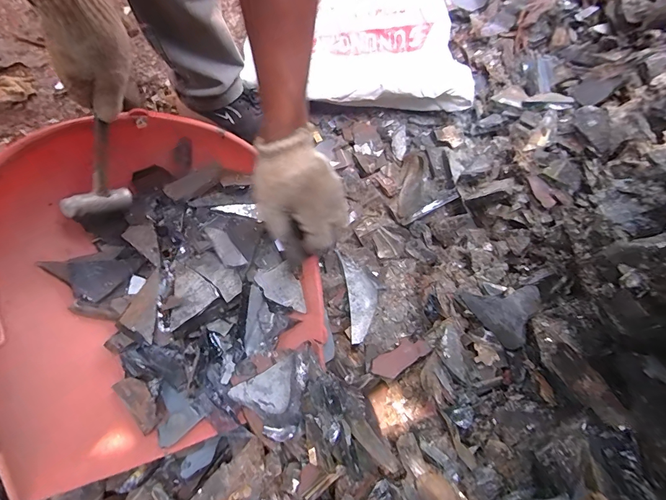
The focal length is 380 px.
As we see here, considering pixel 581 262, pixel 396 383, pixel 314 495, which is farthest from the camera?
pixel 396 383

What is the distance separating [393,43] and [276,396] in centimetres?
60.6

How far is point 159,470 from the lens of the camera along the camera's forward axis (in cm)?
45.5

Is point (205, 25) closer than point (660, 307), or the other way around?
point (660, 307)

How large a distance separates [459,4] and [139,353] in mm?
896

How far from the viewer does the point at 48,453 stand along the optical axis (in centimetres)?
37.8

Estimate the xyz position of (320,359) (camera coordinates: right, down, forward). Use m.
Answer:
(-0.016, 0.145, 0.497)

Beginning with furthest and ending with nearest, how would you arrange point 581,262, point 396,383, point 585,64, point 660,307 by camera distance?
1. point 585,64
2. point 396,383
3. point 581,262
4. point 660,307

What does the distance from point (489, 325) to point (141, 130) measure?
520 mm

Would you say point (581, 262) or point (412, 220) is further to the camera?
point (412, 220)

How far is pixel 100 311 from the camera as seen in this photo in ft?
1.61

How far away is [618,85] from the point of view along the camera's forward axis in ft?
1.83

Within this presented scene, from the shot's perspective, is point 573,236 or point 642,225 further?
point 573,236

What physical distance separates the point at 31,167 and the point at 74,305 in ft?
0.57

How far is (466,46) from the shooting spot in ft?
2.48

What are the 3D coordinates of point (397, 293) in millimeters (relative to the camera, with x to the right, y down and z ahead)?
(96, 64, 560)

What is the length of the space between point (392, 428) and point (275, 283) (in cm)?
24.0

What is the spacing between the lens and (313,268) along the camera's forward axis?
54.0cm

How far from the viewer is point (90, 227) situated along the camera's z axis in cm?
52.1

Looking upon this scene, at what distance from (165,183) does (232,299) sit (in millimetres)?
214

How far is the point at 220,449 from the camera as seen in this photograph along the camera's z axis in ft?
1.55

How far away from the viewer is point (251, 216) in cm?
56.3

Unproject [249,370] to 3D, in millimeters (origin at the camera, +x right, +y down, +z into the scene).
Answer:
(-108, 155, 486)
